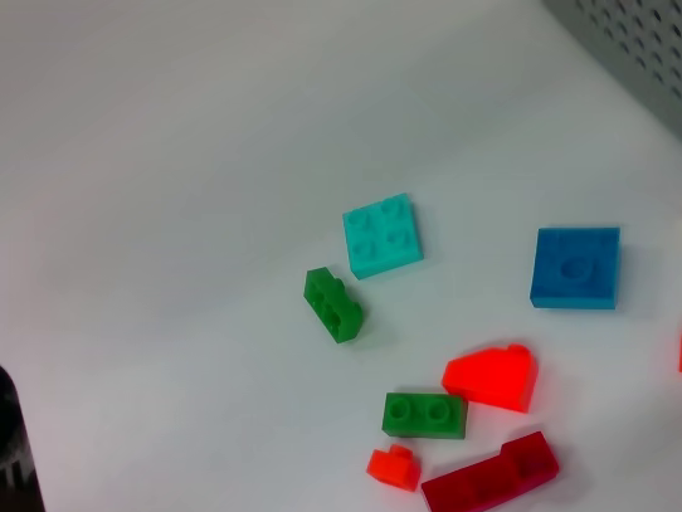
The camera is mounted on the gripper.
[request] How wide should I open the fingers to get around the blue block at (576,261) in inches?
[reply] 1.3 in
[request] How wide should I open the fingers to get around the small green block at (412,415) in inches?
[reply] 0.7 in
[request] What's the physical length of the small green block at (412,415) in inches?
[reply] 1.3 in
